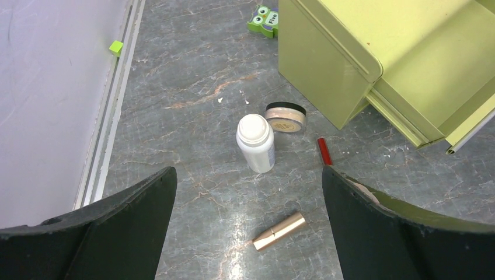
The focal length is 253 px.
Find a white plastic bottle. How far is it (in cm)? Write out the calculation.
Location: (256, 143)
Opposite edges: (238, 144), (274, 142)
Apparent span = √((274 − 238)² + (144 − 142)²) = 36 px
Actual span ≈ 4.1 cm
Distance from the camera = focal length × actual span ÷ apparent span = 253 × 4.1 ÷ 36 = 28.8 cm
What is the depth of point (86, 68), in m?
0.483
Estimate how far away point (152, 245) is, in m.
0.111
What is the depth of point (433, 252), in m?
0.060
